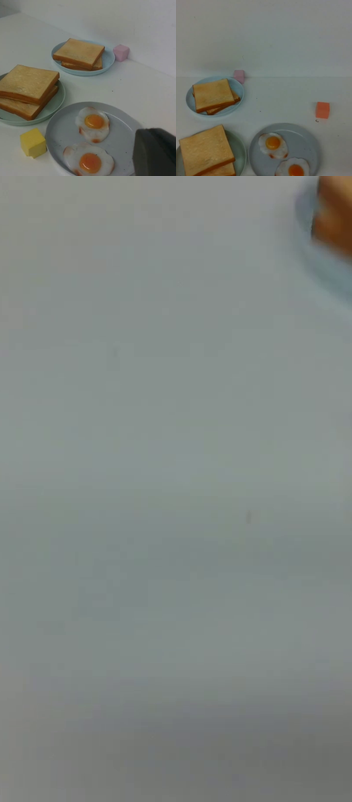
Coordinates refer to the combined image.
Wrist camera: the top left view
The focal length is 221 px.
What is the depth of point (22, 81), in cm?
49.7
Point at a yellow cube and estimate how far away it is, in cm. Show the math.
Position in the image: (33, 142)
Edge pixels: (27, 132), (39, 155)
Size in pixels = √((39 − 27)² + (155 − 132)²) = 26 px
Real size ≈ 4.7 cm
Distance = focal length × real size / size in pixels = 221 × 4.7 / 26 = 40.0 cm
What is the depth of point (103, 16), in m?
0.667
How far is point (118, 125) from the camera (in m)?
0.459
